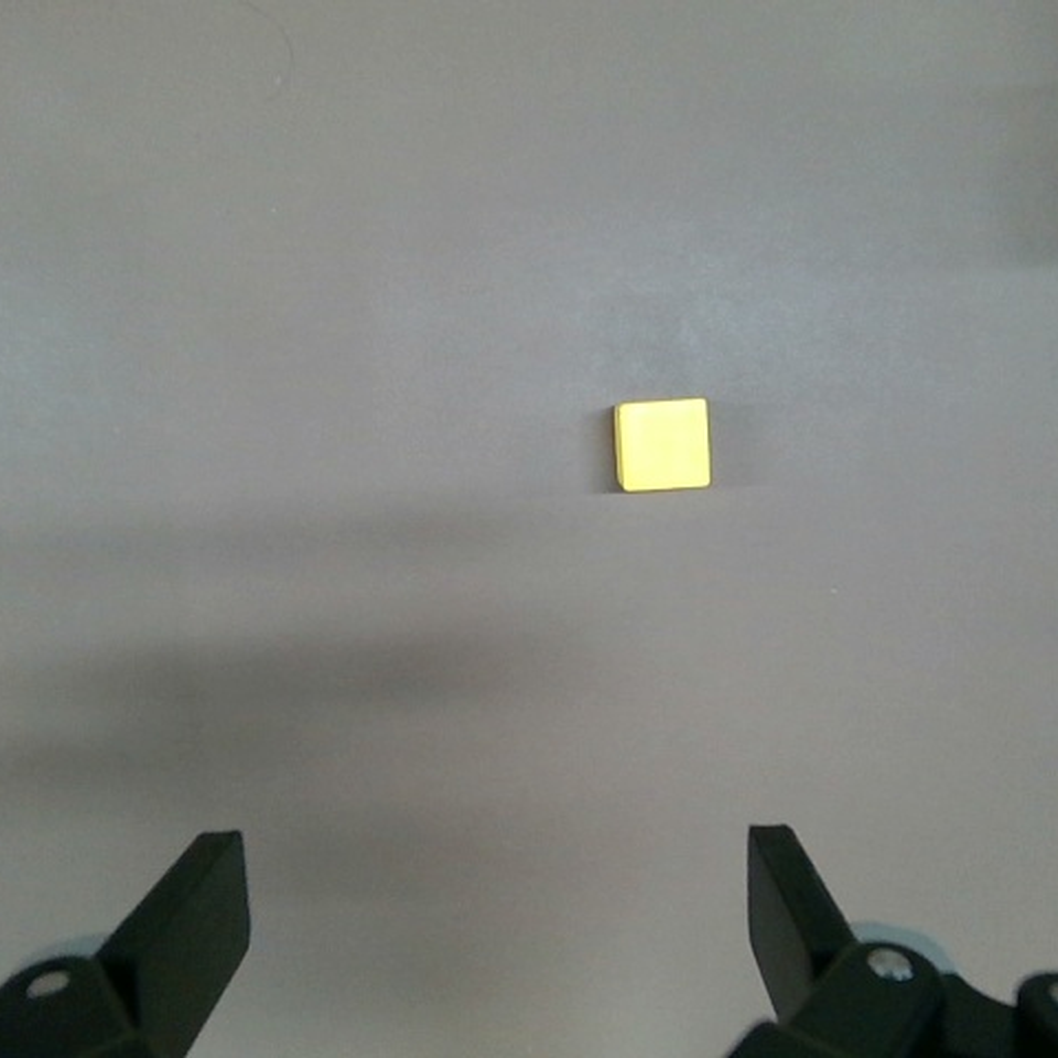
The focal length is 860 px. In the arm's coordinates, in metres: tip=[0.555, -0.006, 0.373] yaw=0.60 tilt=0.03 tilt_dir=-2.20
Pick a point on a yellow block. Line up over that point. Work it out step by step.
Yellow block: pixel (664, 435)
Going straight down, the gripper lands at: (545, 554)
Gap right in the picture ≈ 0.070 m
Gap up in the picture ≈ 0.073 m
Picture right, in the arm's axes = (cos(yaw), sin(yaw)) = (cos(0.60), sin(0.60)) = (0.825, 0.565)
Picture up, in the arm's axes = (-sin(yaw), cos(yaw)) = (-0.565, 0.825)
Move = gap right × picture right + gap up × picture up = 0.070 × (0.825, 0.565) + 0.073 × (-0.565, 0.825) = (0.017, 0.100) m
New position = tip + move = (0.555, -0.006) + (0.017, 0.100) = (0.572, 0.094) m
Length of the move = √(0.017² + 0.100²) = 0.101 m
Lined up to begin with (within 0.02 m)? 0.101 ≥ 0.02, so no
